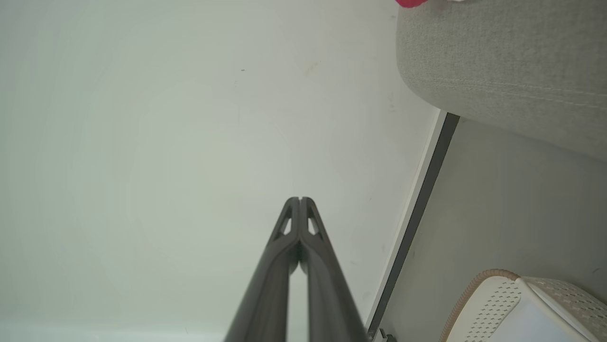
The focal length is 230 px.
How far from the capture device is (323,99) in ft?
1.955

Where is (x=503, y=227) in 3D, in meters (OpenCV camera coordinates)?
(0.452, 0.086, 0.499)

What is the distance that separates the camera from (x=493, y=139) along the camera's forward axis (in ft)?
1.762

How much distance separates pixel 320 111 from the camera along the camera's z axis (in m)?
0.610

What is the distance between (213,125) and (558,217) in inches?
30.10

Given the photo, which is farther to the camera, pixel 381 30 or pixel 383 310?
pixel 383 310

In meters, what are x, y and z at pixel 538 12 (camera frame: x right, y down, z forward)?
(0.152, -0.113, 0.134)

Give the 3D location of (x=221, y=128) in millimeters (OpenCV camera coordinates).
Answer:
(-216, -161, 614)

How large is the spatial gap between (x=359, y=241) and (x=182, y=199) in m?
0.597

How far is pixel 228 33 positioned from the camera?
20.38 inches

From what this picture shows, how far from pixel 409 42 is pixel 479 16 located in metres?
0.127

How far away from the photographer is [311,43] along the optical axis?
0.538m

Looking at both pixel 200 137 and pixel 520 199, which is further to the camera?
pixel 200 137

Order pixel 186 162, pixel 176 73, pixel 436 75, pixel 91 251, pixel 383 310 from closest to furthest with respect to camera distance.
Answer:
1. pixel 436 75
2. pixel 176 73
3. pixel 186 162
4. pixel 91 251
5. pixel 383 310

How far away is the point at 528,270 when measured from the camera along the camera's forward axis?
1.439ft

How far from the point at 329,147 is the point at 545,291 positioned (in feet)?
1.690

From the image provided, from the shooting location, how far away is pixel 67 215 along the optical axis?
690mm

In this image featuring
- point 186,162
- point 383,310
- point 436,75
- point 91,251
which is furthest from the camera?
point 383,310

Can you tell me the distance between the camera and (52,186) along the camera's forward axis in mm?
643

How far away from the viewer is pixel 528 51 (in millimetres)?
149

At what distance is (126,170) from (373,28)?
2.454ft

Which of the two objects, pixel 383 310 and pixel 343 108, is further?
pixel 383 310

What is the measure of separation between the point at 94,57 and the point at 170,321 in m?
0.962
